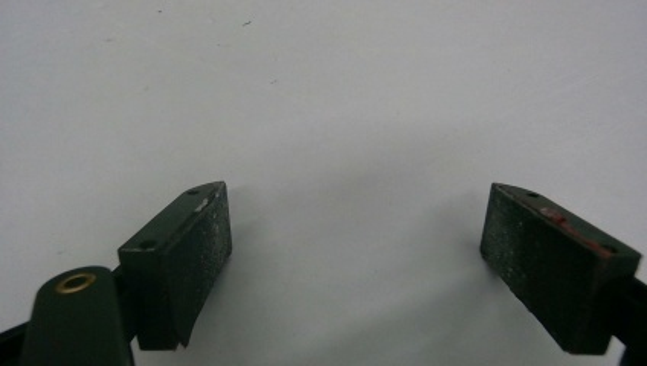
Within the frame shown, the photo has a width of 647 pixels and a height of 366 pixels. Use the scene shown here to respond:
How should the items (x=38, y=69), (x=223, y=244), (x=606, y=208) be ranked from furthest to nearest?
1. (x=38, y=69)
2. (x=606, y=208)
3. (x=223, y=244)

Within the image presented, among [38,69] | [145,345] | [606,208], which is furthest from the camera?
[38,69]

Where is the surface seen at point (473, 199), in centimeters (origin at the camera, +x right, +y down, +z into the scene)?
(5.5, 0.6, 11.9)

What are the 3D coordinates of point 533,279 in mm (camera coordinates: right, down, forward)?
(49, 23, 76)

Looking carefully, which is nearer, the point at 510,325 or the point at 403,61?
the point at 510,325

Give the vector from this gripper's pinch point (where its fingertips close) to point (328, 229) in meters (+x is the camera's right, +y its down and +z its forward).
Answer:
(-0.008, 0.010, 0.003)

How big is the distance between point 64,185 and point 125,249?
8.6cm

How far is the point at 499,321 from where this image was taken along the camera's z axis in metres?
0.10

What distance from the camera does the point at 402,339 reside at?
10.4 cm

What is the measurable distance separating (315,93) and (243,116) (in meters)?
0.03

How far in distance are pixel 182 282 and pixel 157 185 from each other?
65mm

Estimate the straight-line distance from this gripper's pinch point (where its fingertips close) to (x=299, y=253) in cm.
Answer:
2.5

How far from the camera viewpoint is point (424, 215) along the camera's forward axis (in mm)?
117

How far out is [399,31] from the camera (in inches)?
6.10

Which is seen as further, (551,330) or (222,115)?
(222,115)

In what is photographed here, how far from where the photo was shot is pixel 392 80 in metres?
0.14

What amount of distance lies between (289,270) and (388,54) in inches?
4.06

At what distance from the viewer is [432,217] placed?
11.7 centimetres

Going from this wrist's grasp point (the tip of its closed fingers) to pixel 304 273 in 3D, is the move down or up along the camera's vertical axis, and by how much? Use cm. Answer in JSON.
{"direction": "down", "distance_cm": 2.4}

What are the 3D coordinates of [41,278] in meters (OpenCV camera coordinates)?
(-0.095, 0.033, 0.112)

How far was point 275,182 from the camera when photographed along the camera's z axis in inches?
4.82

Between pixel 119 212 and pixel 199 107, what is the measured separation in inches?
1.98

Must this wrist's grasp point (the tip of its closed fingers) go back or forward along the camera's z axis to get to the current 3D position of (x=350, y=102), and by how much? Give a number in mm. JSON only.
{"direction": "forward", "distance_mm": 23}

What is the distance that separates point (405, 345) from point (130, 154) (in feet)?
0.39

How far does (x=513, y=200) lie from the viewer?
81 mm

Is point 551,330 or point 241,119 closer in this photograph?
point 551,330

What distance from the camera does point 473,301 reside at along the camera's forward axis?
10.7 cm
